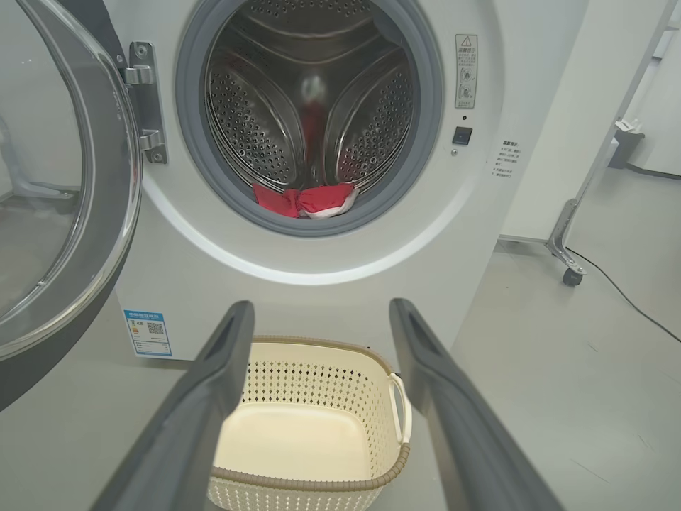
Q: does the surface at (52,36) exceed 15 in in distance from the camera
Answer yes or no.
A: no
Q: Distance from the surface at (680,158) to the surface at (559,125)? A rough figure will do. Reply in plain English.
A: Around 102 in, point to point.
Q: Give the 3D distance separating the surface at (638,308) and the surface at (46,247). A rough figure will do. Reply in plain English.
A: Looks like 54 in.
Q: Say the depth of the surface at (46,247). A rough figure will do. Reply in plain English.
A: The surface at (46,247) sits about 11 in away.
